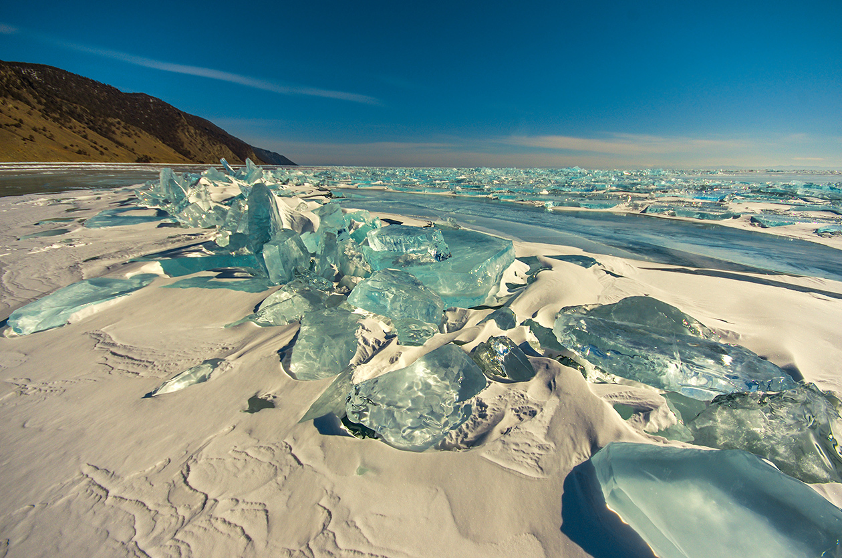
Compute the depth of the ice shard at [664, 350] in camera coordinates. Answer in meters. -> Roughly 1.458 meters.
